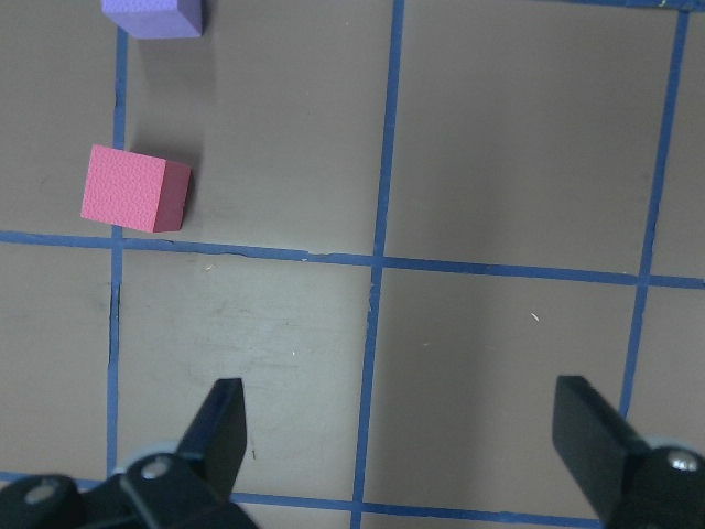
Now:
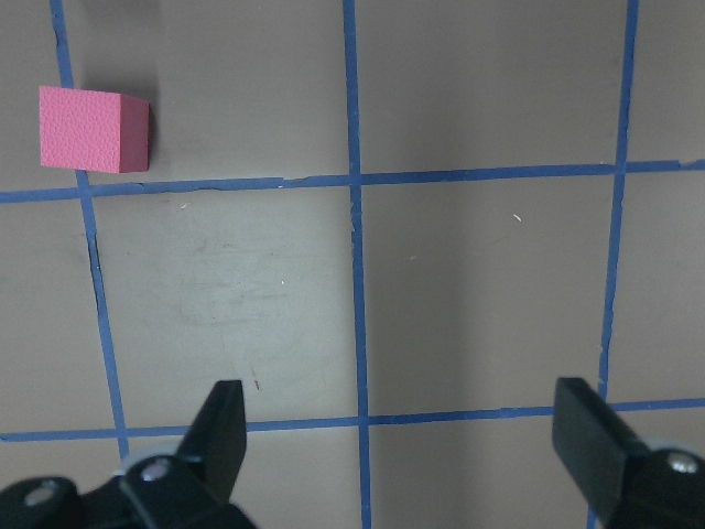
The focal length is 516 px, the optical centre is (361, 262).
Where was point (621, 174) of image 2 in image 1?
[644, 286]
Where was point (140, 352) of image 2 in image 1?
[144, 405]
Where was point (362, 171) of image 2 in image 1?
[386, 254]
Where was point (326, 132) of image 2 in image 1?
[355, 213]
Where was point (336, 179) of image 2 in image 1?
[359, 258]
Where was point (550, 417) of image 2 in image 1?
[553, 528]
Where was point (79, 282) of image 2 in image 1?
[97, 329]
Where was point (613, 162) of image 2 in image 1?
[636, 273]
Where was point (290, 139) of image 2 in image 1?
[319, 216]
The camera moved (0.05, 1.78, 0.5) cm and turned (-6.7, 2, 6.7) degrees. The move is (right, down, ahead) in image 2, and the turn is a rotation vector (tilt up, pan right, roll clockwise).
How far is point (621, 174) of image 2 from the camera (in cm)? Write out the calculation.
Match in image 1: (644, 286)
Lens distortion: small
Corrected for the turn = (644, 286) rotated by (6.7, -2, -6.7) degrees = (620, 194)
Parallax in y = 194 - 174 = 20 px
Pixels from centre = 194 - 262 = -68 px
Depth = (focal length * move down - pixels from centre * move ahead) / parallax = (516 * 1.78 - (-68) * 0.5) / 20 = (918.48 - (-34)) / 20 = 952.48 / 20 = 47.6 cm
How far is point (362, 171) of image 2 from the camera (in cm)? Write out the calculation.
Match in image 1: (386, 254)
Lens distortion: small
Corrected for the turn = (386, 254) rotated by (6.7, -2, -6.7) degrees = (363, 192)
Parallax in y = 192 - 171 = 21 px
Pixels from centre = 192 - 262 = -70 px
Depth = (focal length * move down - pixels from centre * move ahead) / parallax = (516 * 1.78 - (-70) * 0.5) / 21 = (918.48 - (-35)) / 21 = 953.48 / 21 = 45.4 cm
